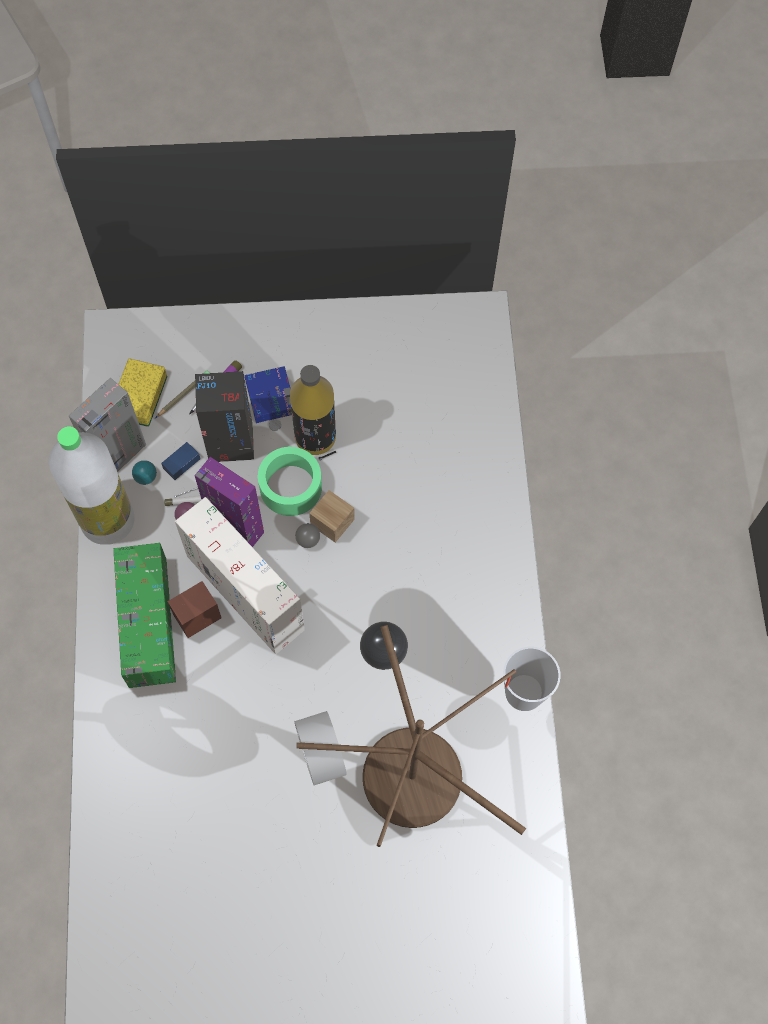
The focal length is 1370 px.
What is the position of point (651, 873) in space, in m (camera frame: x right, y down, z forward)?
(0.566, 0.764, 2.900)

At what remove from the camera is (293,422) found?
219.6 cm

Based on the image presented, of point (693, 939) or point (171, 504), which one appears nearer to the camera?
point (171, 504)

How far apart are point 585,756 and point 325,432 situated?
1167mm

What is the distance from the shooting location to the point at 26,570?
3143mm

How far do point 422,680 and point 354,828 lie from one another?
24.8 cm

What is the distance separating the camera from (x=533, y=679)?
2.01 metres

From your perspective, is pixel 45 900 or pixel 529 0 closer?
pixel 45 900

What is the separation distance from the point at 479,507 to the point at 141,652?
0.59 m

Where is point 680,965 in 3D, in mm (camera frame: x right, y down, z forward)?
(612, 936, 2830)

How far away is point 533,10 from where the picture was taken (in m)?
3.78

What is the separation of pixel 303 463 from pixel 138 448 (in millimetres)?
274

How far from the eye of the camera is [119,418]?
6.964ft

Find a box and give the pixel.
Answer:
(231,498)

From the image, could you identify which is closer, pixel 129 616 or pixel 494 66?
pixel 129 616

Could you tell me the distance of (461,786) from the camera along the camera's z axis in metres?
1.87

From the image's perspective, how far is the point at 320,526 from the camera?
218.1cm

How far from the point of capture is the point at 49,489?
10.566 ft
